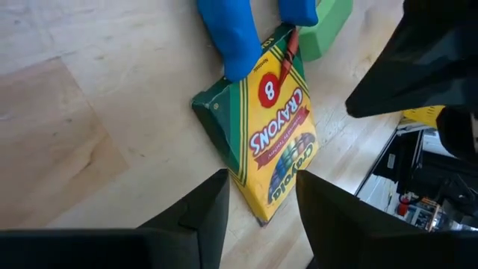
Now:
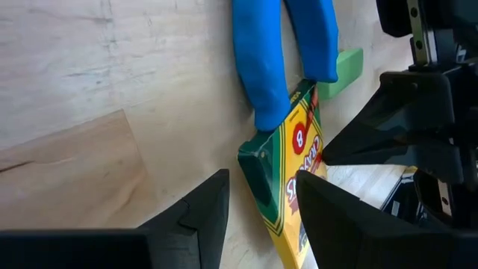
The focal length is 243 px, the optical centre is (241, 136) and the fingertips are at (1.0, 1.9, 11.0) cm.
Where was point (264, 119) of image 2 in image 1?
[233, 67]
